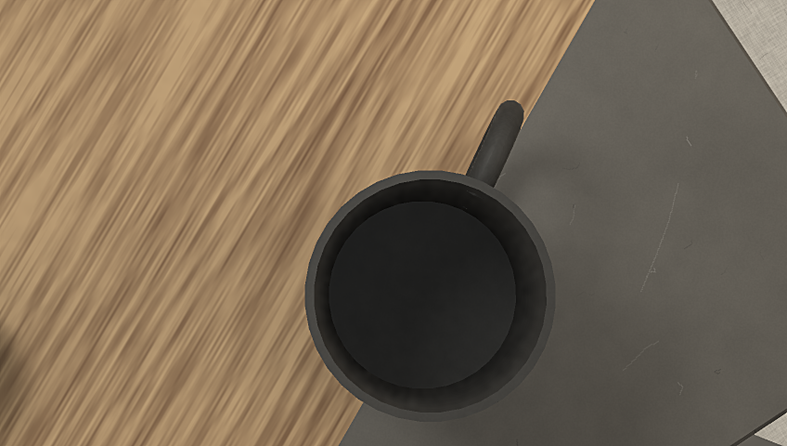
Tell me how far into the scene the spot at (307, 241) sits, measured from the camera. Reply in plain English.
It's roughly 53 cm from the lens.
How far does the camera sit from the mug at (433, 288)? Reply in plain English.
I'd estimate 52 cm.
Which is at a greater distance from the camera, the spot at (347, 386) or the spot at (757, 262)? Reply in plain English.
Probably the spot at (757, 262).
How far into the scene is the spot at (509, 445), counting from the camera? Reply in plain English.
Looks like 52 cm.
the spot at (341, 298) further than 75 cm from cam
No.
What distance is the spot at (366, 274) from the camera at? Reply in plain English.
The camera is 52 cm from the spot at (366, 274).
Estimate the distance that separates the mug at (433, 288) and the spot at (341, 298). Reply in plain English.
Somewhere around 4 cm.
